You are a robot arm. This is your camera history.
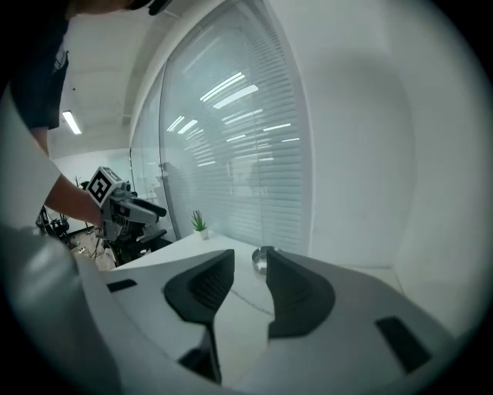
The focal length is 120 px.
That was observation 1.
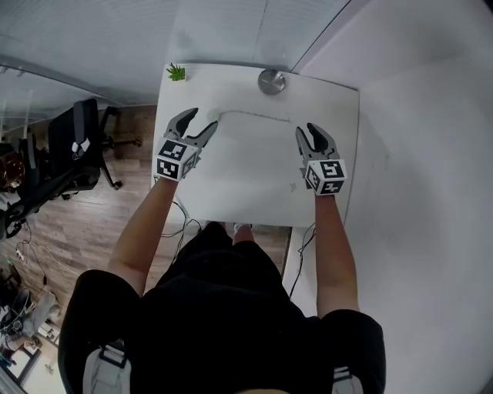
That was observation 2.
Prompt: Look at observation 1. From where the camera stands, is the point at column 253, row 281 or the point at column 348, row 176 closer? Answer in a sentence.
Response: The nearer to the camera, of the point at column 253, row 281 and the point at column 348, row 176, is the point at column 348, row 176.

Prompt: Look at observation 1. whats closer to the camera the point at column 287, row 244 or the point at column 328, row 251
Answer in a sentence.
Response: In the depth comparison of the point at column 287, row 244 and the point at column 328, row 251, the closer one is the point at column 328, row 251.

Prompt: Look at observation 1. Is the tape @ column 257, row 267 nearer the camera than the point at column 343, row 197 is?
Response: No

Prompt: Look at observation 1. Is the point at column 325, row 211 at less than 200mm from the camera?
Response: No

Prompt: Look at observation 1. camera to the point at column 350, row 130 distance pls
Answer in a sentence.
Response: The point at column 350, row 130 is at a depth of 204mm.

